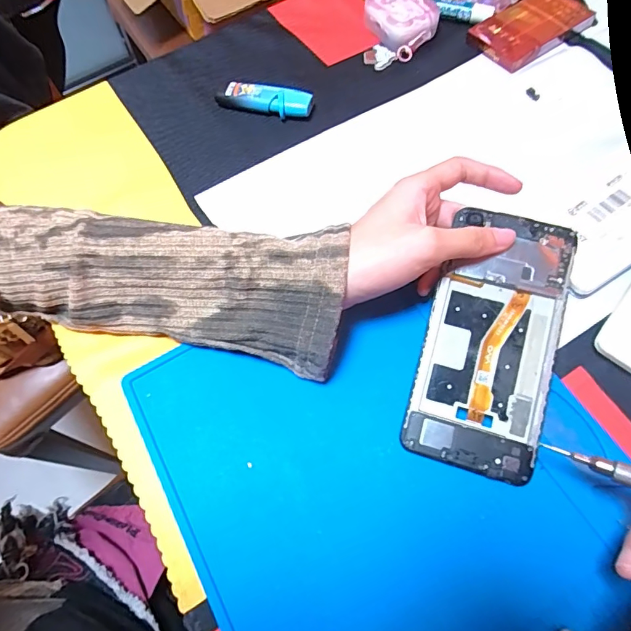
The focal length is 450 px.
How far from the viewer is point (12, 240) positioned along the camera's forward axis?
26.8 cm

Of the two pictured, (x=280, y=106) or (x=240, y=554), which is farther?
(x=280, y=106)

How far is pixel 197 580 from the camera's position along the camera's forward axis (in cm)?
23.8

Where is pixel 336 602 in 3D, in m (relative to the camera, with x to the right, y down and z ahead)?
(0.010, 0.145, 0.232)

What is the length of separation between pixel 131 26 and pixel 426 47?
97.9 cm

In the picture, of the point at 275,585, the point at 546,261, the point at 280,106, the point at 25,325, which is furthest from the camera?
the point at 25,325

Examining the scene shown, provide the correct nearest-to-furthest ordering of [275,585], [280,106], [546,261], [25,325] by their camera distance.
1. [275,585]
2. [546,261]
3. [280,106]
4. [25,325]

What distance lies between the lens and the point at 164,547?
0.246 meters

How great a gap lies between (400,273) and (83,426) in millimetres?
760

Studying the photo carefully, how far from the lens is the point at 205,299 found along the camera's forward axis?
27.4 centimetres

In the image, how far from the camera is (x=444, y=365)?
264 mm

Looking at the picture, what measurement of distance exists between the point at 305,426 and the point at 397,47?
343mm

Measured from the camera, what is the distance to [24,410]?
0.612 m

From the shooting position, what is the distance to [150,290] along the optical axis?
275mm

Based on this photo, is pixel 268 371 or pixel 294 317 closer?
pixel 294 317

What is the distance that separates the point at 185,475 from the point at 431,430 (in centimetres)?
14.1

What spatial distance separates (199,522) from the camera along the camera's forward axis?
246 millimetres

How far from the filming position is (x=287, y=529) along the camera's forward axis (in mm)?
246

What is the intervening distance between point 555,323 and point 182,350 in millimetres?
226

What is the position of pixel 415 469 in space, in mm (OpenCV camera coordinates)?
(55, 85, 253)

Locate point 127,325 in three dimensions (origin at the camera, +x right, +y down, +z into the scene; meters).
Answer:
(-0.120, 0.006, 0.285)

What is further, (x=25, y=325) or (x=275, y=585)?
(x=25, y=325)

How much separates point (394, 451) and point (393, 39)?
355 millimetres
